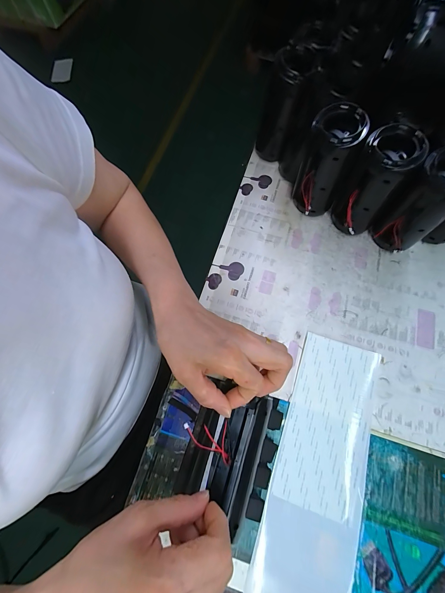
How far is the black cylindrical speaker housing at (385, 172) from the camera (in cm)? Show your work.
Edges: (416, 128), (334, 226)
True size ≈ 17.1 cm
Apparent size = sqrt((416 - 334)^2 + (226 - 128)^2) = 128 px
Focal length ≈ 260 px
Distance from the camera = focal length * true size / apparent size = 260 * 17.1 / 128 = 34.7 cm
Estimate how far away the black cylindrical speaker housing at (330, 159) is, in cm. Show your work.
Edges: (354, 104), (299, 211)
True size ≈ 16.7 cm
Apparent size = sqrt((354 - 299)^2 + (211 - 104)^2) = 120 px
Distance from the camera = focal length * true size / apparent size = 260 * 16.7 / 120 = 36.2 cm
